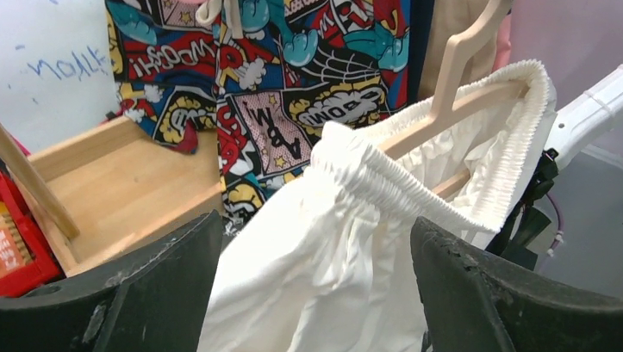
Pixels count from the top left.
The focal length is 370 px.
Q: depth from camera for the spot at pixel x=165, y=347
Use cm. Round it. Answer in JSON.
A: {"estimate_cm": 10}
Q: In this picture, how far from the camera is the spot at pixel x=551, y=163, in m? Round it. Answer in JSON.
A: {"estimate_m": 0.48}
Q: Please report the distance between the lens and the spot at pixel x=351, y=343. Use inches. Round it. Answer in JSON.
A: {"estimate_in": 10}
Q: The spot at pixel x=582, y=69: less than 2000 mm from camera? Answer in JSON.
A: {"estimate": true}
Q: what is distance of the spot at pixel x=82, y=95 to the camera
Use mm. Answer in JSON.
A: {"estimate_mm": 625}
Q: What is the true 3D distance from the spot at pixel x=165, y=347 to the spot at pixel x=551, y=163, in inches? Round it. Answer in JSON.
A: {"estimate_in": 21}
